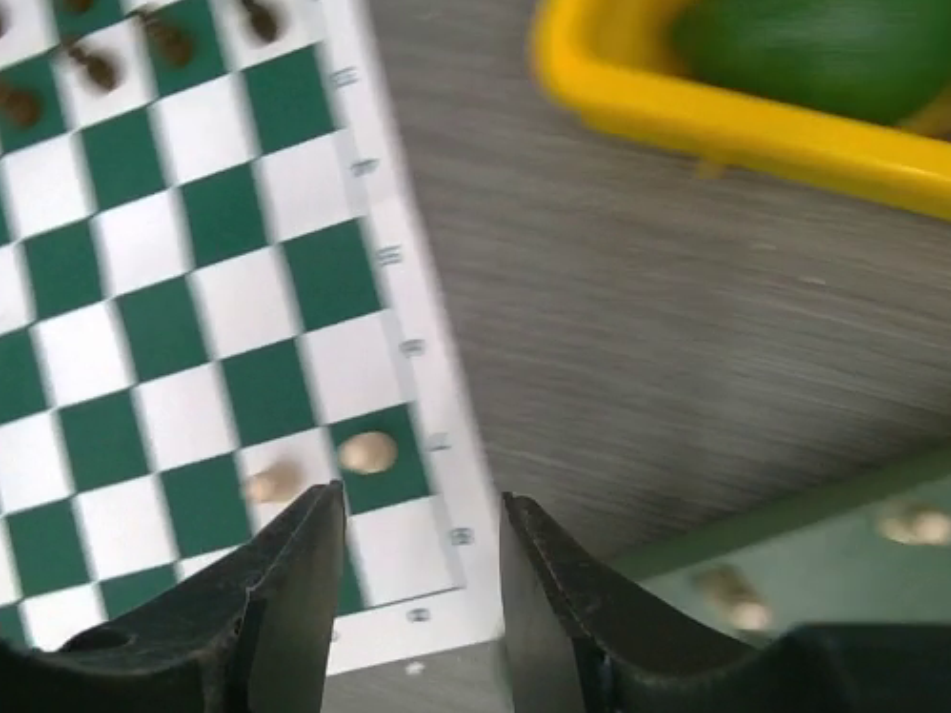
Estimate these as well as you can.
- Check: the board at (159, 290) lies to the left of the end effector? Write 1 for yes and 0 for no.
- 1
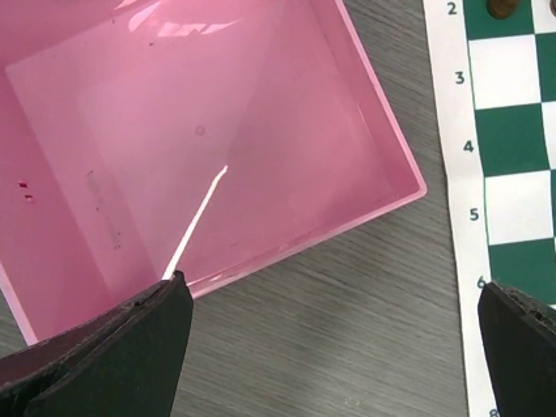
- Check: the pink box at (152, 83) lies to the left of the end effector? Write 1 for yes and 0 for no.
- 1
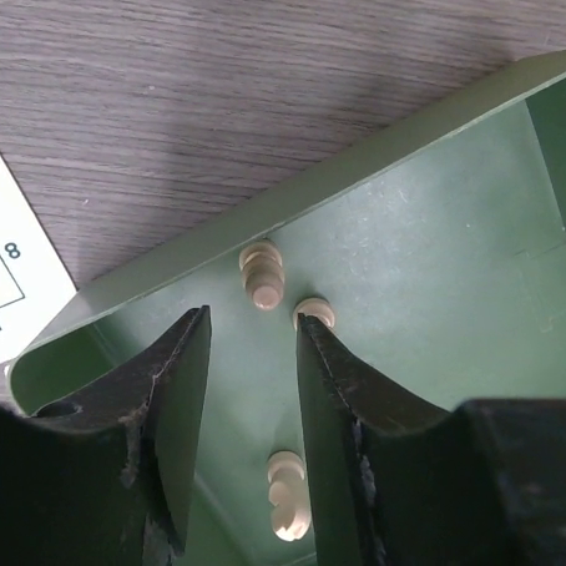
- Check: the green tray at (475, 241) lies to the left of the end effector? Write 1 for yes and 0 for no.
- 0
